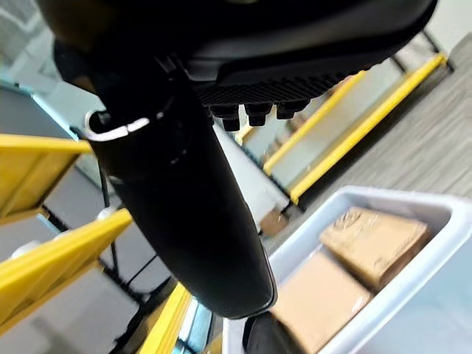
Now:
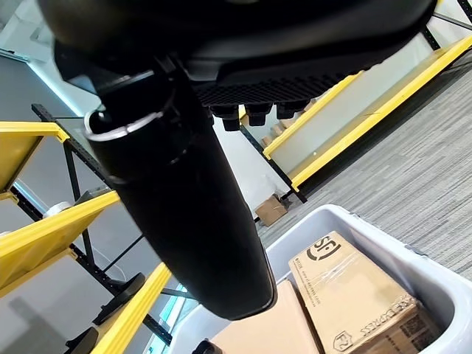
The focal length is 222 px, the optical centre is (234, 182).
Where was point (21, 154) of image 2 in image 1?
[58, 171]
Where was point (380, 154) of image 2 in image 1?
[368, 163]
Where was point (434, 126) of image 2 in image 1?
[411, 136]
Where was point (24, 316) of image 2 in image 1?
[46, 335]
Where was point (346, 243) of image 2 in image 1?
[366, 211]
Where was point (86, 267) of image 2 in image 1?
[114, 278]
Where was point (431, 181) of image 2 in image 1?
[416, 179]
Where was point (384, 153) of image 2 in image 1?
[371, 162]
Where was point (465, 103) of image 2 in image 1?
[435, 115]
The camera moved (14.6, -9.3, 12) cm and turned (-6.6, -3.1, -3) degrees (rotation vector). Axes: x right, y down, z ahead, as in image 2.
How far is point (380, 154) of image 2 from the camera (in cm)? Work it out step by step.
In image 1: (368, 163)
Lens distortion: small
Without the rotation = (368, 163) rotated by (6.6, 3.1, 3) degrees = (389, 144)
Parallax in y = 144 - 154 = -10 px
Pixels from centre = 144 - 182 = -38 px
Depth = (focal length * move down - pixels from centre * move ahead) / parallax = (222 * (-9.3) - (-38) * 12) / (-10) = (-2064.6 - (-456)) / (-10) = -1608.6 / (-10) = 160.9 cm
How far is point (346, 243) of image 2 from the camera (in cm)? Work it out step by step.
In image 1: (366, 211)
Lens distortion: small
Without the rotation = (366, 211) rotated by (6.6, 3.1, 3) degrees = (380, 193)
Parallax in y = 193 - 243 = -50 px
Pixels from centre = 193 - 182 = 11 px
Depth = (focal length * move down - pixels from centre * move ahead) / parallax = (222 * (-9.3) - 11 * 12) / (-50) = (-2064.6 - 132) / (-50) = -2196.6 / (-50) = 43.9 cm
